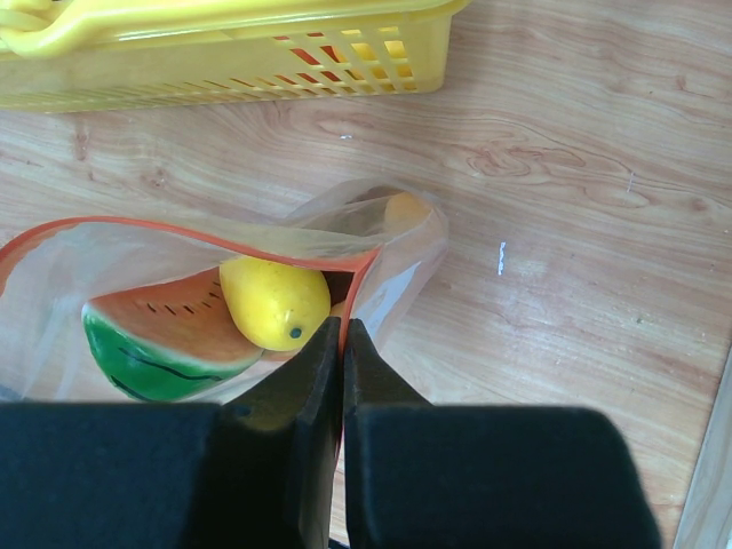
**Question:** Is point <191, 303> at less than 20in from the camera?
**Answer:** Yes.

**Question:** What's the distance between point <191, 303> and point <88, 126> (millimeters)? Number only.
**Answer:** 263

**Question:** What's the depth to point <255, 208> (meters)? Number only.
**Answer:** 0.389

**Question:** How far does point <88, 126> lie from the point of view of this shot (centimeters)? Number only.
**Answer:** 41.9

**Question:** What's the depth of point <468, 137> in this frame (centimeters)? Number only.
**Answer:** 33.8

